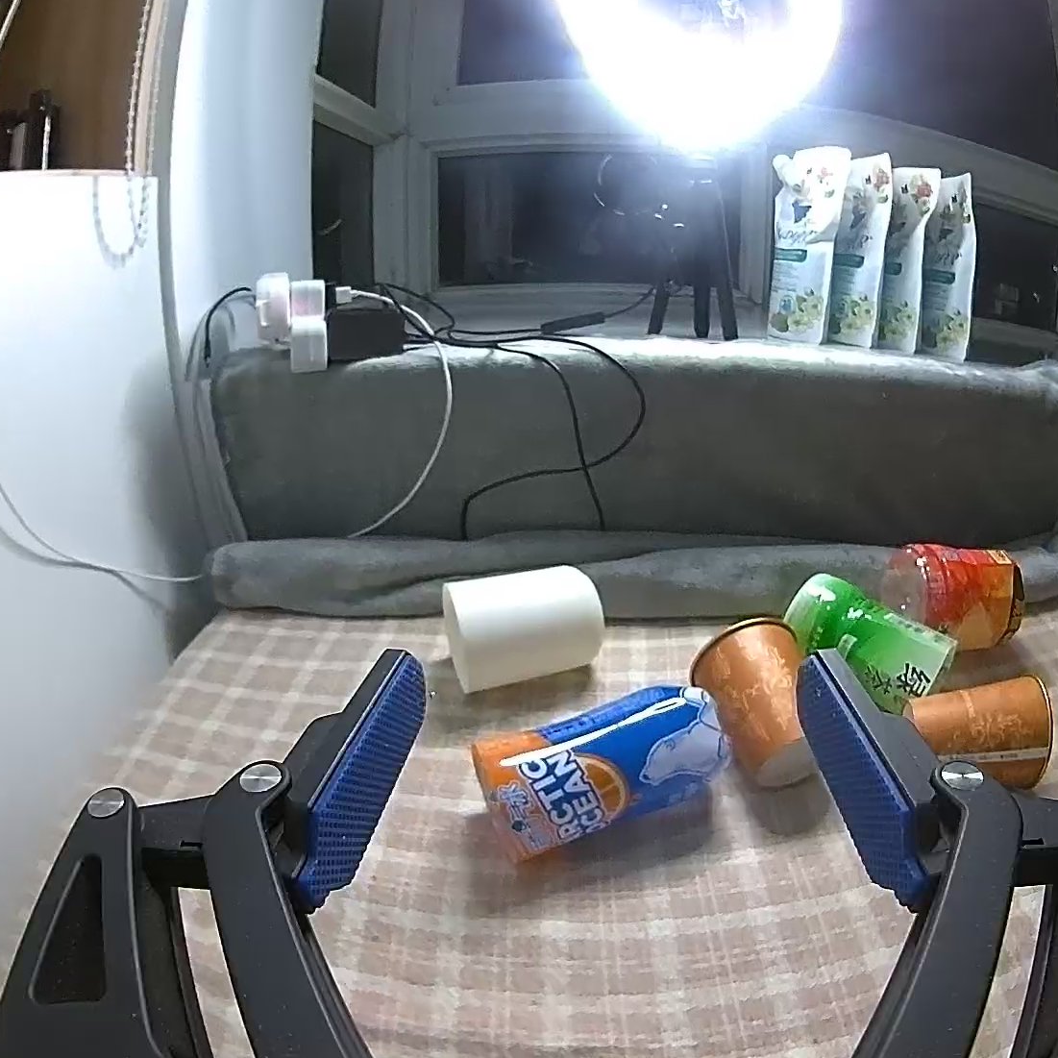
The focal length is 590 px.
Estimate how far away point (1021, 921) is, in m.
0.185
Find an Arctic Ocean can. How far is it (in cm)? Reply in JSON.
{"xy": [604, 770], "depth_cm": 25.3}
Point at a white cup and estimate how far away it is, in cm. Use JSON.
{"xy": [524, 627], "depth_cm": 35.8}
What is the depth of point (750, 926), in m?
0.217
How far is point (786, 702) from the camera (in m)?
0.292
